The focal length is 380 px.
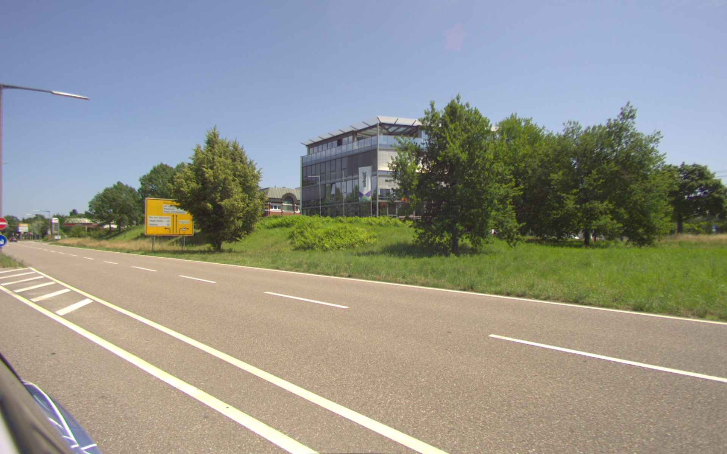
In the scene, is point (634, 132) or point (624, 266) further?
point (634, 132)

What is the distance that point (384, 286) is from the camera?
10.4m

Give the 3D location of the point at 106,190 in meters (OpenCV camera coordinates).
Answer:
(-52.42, -7.26, 78.91)

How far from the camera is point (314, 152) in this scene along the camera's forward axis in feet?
207

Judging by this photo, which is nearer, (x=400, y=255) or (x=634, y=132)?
(x=400, y=255)

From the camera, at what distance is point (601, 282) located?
10.4 metres

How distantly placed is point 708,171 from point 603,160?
27674mm

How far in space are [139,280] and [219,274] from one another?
2.74 m

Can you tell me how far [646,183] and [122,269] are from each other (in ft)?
118

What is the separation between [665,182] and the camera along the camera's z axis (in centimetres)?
2640

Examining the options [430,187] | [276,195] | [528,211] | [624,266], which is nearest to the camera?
[624,266]

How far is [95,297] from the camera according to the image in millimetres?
9483

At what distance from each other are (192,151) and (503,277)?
26878 millimetres

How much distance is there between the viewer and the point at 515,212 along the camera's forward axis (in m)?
23.7

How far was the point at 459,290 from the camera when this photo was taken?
9.56 metres

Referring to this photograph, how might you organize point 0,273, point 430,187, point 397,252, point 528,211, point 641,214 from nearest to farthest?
point 0,273, point 430,187, point 397,252, point 641,214, point 528,211

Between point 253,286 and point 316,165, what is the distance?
48.2 meters

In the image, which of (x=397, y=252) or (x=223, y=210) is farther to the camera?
(x=223, y=210)

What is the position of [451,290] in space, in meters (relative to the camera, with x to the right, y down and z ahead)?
(2.43, 1.63, 9.80)

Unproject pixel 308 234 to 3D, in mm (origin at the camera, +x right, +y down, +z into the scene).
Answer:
(-4423, 801, 34022)

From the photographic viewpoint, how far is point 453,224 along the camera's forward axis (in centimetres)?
2198

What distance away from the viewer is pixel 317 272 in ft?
45.8

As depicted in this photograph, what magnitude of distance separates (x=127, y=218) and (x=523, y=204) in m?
77.1
